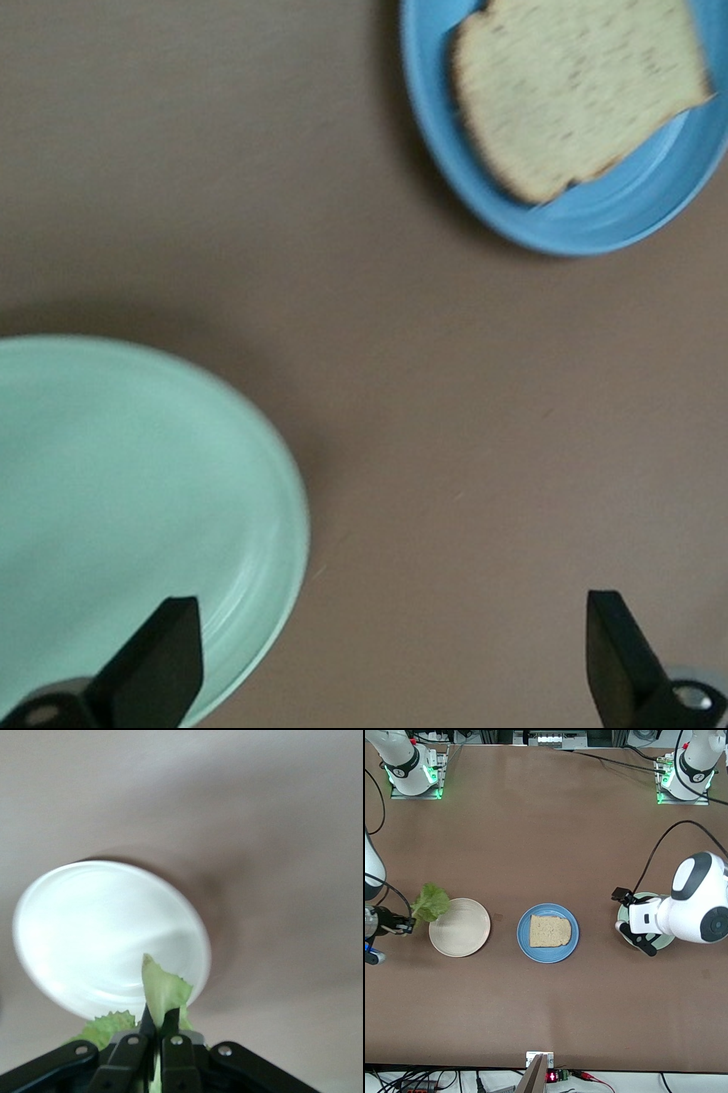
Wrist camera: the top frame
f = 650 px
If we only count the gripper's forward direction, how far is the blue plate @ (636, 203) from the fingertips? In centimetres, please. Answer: 19.4
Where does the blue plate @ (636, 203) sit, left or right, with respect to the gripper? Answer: right
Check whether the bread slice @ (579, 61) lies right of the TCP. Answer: yep
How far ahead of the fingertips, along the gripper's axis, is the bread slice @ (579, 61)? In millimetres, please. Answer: 158
